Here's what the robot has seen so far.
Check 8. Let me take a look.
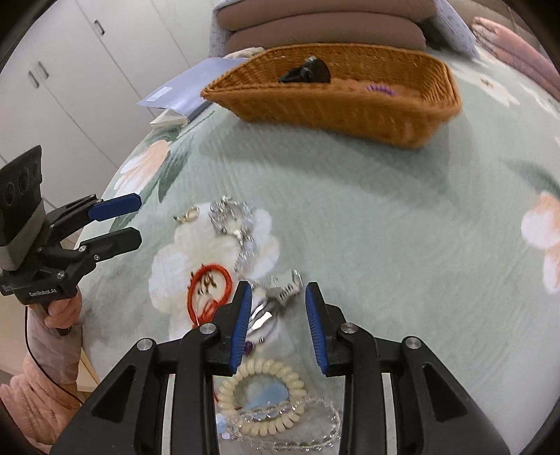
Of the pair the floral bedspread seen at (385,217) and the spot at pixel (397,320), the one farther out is the floral bedspread seen at (385,217).
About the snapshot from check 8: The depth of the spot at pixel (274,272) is 14.9 centimetres.
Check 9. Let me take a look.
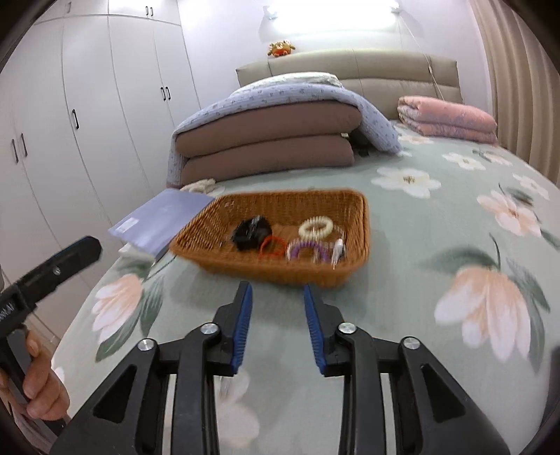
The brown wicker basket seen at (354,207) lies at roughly 32.9 centimetres from the camera.
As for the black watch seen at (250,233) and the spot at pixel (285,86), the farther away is the spot at pixel (285,86).
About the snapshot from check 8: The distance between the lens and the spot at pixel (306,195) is 17.2 centimetres.
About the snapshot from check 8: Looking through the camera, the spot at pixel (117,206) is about 16.6 centimetres away.
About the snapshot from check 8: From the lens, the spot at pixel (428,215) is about 13.2 centimetres away.
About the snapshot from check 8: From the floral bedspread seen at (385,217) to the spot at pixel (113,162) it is 118.4 centimetres.
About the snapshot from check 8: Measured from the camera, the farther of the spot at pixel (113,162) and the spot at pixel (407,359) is the spot at pixel (113,162).
